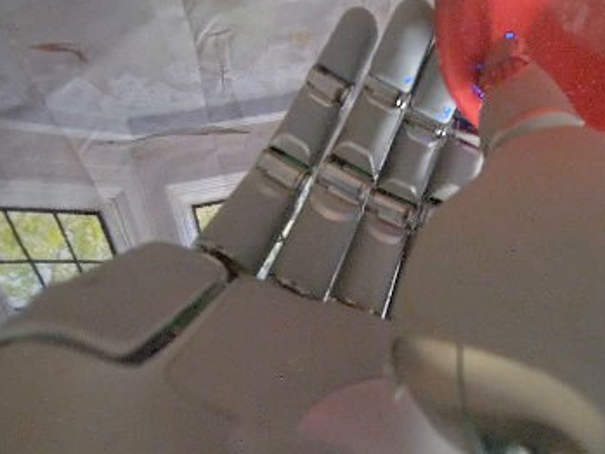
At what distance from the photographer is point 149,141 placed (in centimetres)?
53.8

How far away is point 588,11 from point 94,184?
22.37 inches

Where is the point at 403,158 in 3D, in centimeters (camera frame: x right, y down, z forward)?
(3.0, -1.9, 10.9)

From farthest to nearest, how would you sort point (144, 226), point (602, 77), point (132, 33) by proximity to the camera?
point (144, 226), point (132, 33), point (602, 77)

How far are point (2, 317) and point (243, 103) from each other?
0.442 m

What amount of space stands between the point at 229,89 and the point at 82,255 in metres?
0.293

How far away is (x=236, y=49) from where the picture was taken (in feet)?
1.658

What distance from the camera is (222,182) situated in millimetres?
553

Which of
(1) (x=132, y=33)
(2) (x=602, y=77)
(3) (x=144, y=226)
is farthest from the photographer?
(3) (x=144, y=226)

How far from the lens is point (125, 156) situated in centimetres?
54.5

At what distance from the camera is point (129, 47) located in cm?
50.7

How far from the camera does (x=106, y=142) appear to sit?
1.769 ft

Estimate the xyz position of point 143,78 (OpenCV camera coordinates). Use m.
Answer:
(-0.190, -0.171, 0.516)

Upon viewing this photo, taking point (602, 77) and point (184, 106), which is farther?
point (184, 106)

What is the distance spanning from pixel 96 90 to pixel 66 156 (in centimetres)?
8.7

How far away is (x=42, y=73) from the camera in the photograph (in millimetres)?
515

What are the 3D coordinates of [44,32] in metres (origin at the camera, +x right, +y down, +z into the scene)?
(-0.289, -0.210, 0.502)

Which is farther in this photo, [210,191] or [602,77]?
[210,191]

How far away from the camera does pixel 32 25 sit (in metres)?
0.500

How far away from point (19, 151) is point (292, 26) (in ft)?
1.190

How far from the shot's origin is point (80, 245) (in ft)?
1.933

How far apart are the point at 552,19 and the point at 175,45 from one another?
471mm

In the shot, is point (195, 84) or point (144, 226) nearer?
point (195, 84)
